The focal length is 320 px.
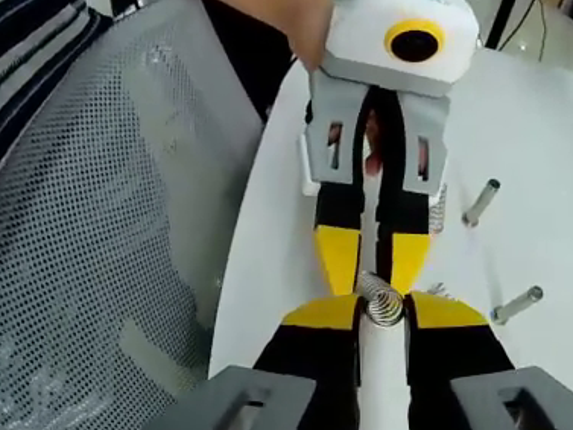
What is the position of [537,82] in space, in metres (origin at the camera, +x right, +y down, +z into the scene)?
(0.427, -0.220, 0.397)

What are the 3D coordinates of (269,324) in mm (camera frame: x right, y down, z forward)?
(-16, 83, 236)

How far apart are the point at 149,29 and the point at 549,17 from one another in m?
4.502

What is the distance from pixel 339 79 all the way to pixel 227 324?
0.626 feet

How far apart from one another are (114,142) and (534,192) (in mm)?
407

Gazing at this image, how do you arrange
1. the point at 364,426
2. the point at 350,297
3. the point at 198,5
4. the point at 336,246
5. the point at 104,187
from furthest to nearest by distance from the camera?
the point at 198,5 → the point at 104,187 → the point at 364,426 → the point at 336,246 → the point at 350,297

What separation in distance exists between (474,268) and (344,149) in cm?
17.8

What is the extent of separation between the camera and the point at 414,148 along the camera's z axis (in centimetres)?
15.5

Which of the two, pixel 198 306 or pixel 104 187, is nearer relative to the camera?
pixel 104 187

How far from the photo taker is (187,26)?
243 mm

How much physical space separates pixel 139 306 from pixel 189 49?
21.6 centimetres

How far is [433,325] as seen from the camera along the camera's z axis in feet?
0.269

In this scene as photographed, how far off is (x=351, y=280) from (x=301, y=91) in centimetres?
30.2

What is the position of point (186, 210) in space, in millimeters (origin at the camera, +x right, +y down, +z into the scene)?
(-89, -1, 275)

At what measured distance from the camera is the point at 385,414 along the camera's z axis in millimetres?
190

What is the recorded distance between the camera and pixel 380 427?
18.5 cm

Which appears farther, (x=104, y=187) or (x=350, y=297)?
(x=104, y=187)

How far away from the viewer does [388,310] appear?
0.118m

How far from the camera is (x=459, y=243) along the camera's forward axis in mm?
257

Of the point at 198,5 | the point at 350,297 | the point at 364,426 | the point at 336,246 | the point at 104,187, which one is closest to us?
the point at 350,297

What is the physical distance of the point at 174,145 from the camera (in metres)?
0.260

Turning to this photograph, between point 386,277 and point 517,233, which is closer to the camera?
point 386,277

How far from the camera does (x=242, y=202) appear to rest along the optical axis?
29.8cm
